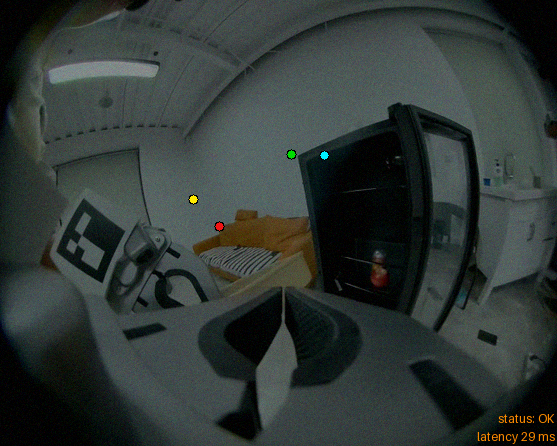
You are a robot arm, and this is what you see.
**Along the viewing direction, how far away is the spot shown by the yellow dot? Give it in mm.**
2214

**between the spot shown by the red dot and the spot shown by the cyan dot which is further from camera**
spot shown by the red dot

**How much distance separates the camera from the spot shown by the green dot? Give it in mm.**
1141

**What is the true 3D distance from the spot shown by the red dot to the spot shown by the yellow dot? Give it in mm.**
973

